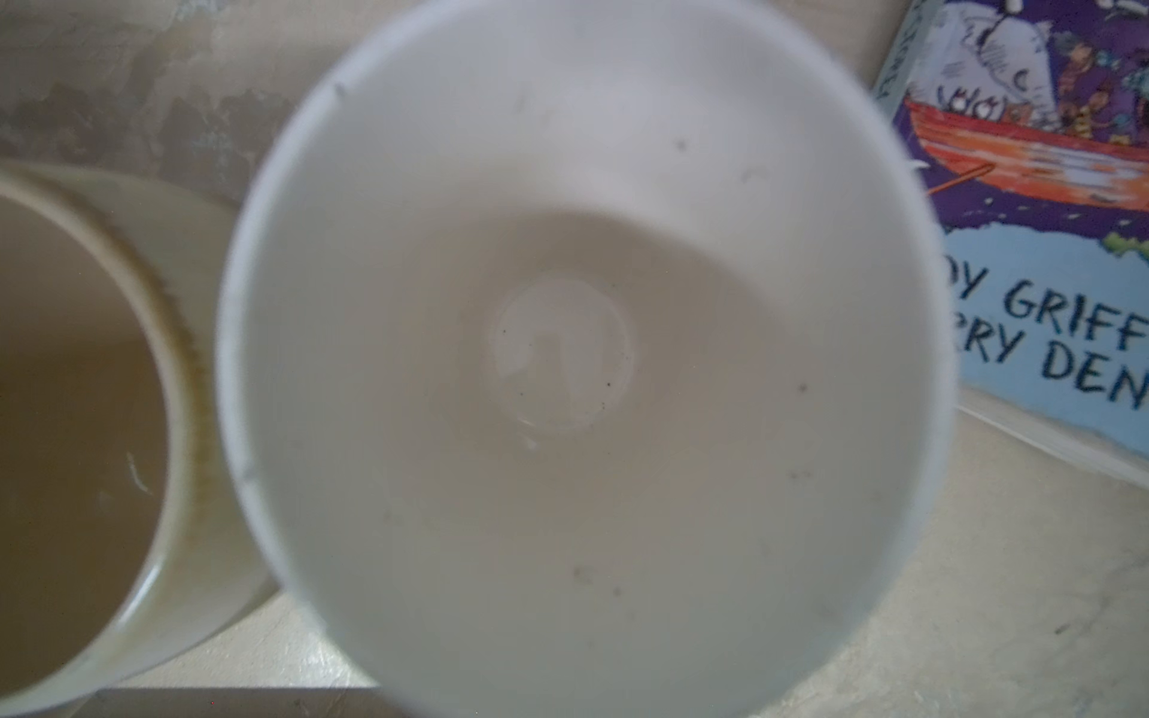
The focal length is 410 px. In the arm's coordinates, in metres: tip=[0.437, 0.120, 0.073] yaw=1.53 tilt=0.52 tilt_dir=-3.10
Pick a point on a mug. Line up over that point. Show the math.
Mug: pixel (584, 357)
Going straight down, the gripper lands at: (570, 507)
Error right in the image ≈ 0.005 m
Error up in the image ≈ 0.051 m
Image right, in the arm's axes = (cos(yaw), sin(yaw)) = (cos(1.53), sin(1.53)) = (0.041, 0.999)
Image up, in the arm's axes = (-sin(yaw), cos(yaw)) = (-0.999, 0.041)
Move = error right * image right + error up * image up = 0.005 * (0.041, 0.999) + 0.051 * (-0.999, 0.041) = (-0.051, 0.007) m
Goal = tip + move = (0.437, 0.120) + (-0.051, 0.007) = (0.386, 0.127) m
Distance to move = sqrt((-0.051)^2 + 0.007^2) = 0.051 m
Lined up before moving (within 0.02 m)? 0.051 >= 0.02, so no
